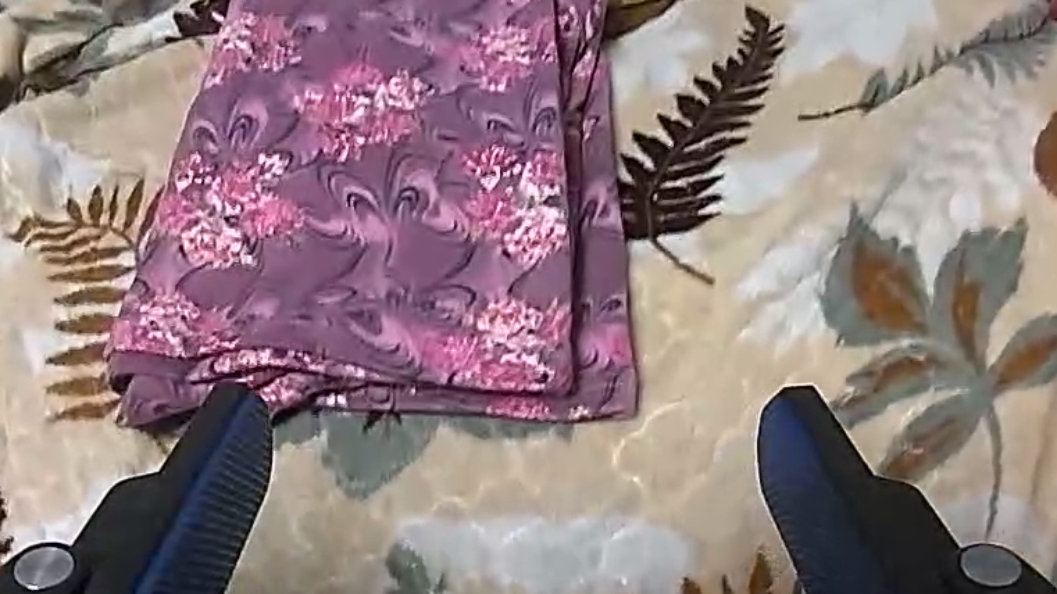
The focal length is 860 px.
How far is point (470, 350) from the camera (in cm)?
34.4
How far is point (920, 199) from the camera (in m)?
0.383
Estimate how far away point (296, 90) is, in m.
0.423
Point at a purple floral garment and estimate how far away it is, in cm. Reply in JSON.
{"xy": [386, 217], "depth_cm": 38.2}
